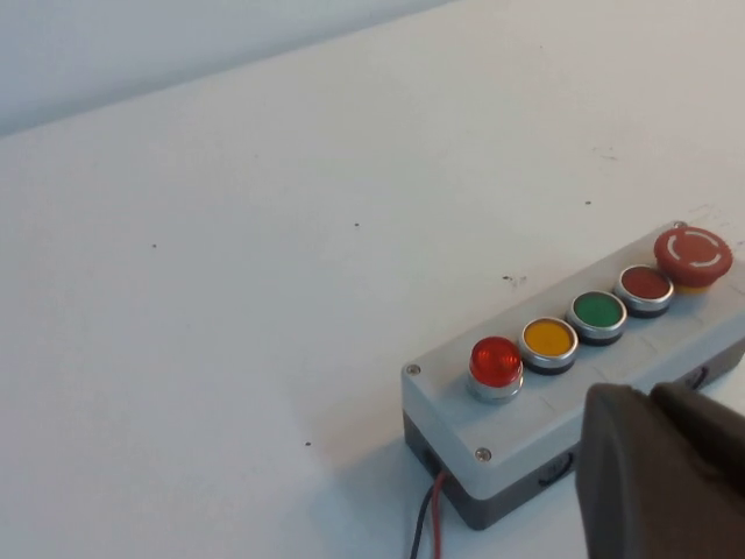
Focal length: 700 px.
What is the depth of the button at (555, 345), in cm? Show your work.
Actual size ≈ 2.9 cm
Endpoints: (518, 345), (577, 345)
Size in the image = 577 - 518 = 59 px
Distance from the camera = focal length * actual size / size in the image = 700 * 2.9 / 59 = 34.4 cm
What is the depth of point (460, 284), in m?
0.494
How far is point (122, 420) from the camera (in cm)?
44.1
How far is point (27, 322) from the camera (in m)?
0.507
